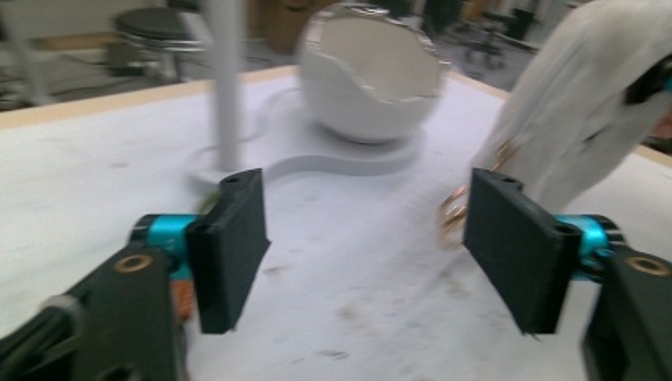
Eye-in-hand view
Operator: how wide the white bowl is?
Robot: 4.9 in.
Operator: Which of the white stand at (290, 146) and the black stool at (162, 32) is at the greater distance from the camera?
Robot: The black stool.
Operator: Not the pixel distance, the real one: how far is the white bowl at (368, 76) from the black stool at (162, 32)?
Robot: 32.9 in.
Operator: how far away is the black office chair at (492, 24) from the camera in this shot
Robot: 139.4 in.
